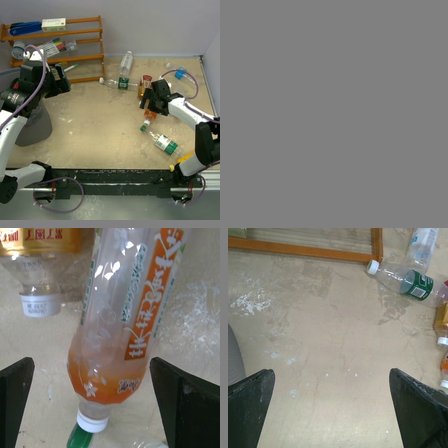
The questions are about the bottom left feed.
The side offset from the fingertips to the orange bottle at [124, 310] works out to 21 millimetres right.
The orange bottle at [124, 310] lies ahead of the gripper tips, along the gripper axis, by 9 millimetres.
